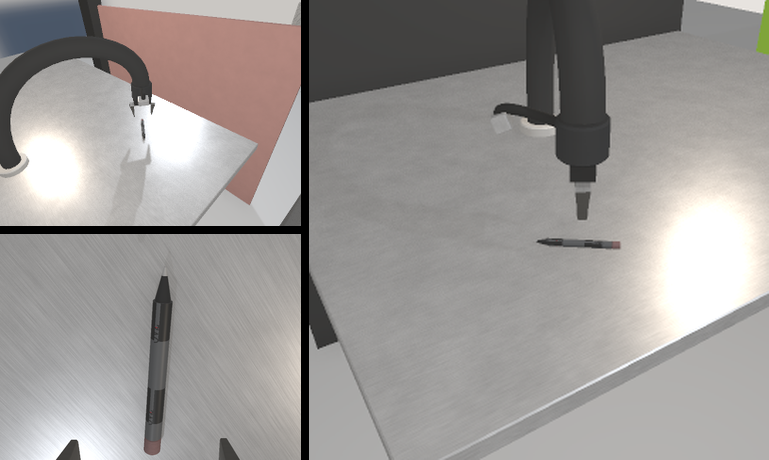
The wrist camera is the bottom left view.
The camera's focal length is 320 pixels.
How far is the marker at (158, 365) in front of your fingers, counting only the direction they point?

6.0 centimeters along the approach axis.

